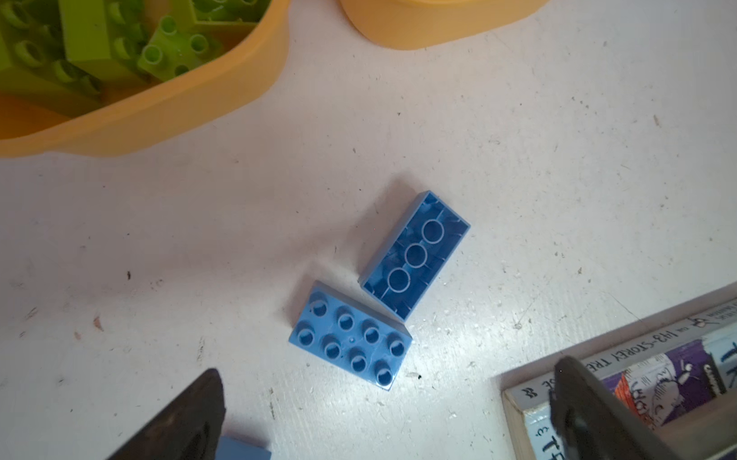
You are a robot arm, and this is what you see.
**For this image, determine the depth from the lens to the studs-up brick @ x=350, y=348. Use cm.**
17.3 cm

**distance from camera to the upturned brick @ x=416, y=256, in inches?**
6.9 in

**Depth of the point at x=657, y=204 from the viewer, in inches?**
8.4 in

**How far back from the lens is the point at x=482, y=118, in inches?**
7.7 in

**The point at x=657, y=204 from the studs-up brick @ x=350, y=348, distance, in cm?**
22.9 cm

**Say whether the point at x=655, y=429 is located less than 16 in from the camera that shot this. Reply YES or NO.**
YES

